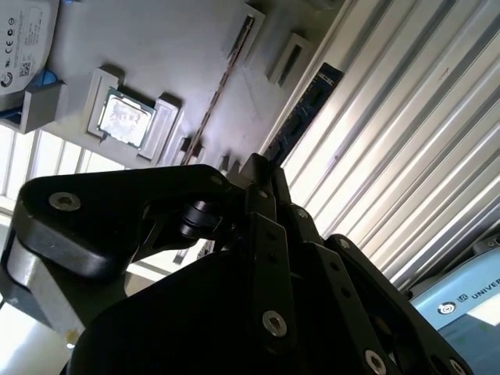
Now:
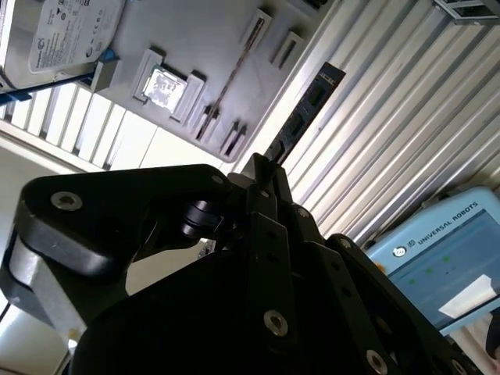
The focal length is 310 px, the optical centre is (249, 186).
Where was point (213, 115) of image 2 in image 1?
[193, 151]
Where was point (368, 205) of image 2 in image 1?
[401, 248]
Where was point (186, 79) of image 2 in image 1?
[153, 105]
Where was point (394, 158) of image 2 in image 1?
[435, 190]
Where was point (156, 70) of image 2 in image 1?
[112, 96]
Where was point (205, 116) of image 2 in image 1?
[182, 153]
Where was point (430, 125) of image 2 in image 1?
[486, 146]
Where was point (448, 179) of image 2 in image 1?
out of view
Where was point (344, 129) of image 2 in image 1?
[369, 157]
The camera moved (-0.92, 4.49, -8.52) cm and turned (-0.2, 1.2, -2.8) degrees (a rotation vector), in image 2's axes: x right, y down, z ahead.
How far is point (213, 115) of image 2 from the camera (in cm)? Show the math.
Match in image 1: (193, 151)
Lens distortion: small
Corrected for the turn = (193, 151) rotated by (0.2, -1.2, 2.8) degrees = (188, 147)
Shift in y = 147 - 115 = 32 px
Pixels from centre = 147 - 186 = -39 px
Depth = (focal length × move down - pixels from centre × move ahead) / shift = (310 × 4.49 - (-39) × (-8.52)) / 32 = (1391.9 - 332.28) / 32 = 1059.62 / 32 = 33.1 cm
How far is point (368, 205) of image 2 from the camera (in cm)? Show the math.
Match in image 1: (401, 248)
Lens distortion: small
Corrected for the turn = (401, 248) rotated by (0.2, -1.2, 2.8) degrees = (390, 253)
Shift in y = 253 - 205 = 48 px
Pixels from centre = 253 - 186 = 67 px
Depth = (focal length × move down - pixels from centre × move ahead) / shift = (310 × 4.49 - 67 × (-8.52)) / 48 = (1391.9 - (-570.84)) / 48 = 1962.74 / 48 = 40.9 cm
